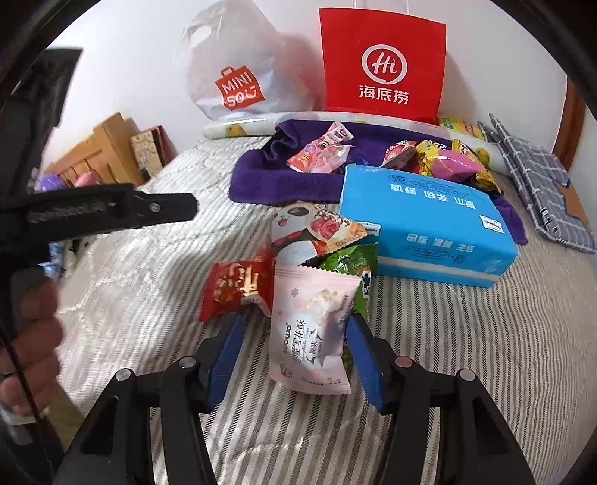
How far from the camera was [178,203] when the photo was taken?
0.411ft

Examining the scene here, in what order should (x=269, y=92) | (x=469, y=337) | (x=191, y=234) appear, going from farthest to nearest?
(x=269, y=92)
(x=191, y=234)
(x=469, y=337)

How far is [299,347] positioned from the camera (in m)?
0.109

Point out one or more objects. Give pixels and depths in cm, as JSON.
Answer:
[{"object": "red packet", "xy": [239, 285], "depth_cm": 15.3}, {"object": "green packet", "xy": [347, 261], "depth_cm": 12.7}, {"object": "pale pink snowflake-crisp packet", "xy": [313, 328], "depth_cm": 10.7}, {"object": "panda packet", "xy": [306, 231], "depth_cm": 14.1}, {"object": "blue tissue pack", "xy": [429, 228], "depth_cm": 13.7}]

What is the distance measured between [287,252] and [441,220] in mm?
112

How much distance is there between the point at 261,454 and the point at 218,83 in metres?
0.562

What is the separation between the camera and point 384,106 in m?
0.348

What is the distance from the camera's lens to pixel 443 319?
150 mm

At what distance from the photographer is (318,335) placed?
106 mm

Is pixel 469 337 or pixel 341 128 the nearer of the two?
pixel 469 337

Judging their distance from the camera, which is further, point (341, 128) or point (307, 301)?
point (341, 128)

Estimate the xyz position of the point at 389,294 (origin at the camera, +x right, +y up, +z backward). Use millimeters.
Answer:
(75, -28, -171)

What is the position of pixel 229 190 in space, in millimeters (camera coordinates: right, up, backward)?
(-81, 85, -269)

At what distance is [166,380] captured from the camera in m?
0.060

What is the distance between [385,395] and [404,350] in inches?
3.74

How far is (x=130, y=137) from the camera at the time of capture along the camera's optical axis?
24.15 inches

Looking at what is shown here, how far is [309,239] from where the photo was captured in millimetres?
139

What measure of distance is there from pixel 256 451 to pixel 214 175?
1.147 feet
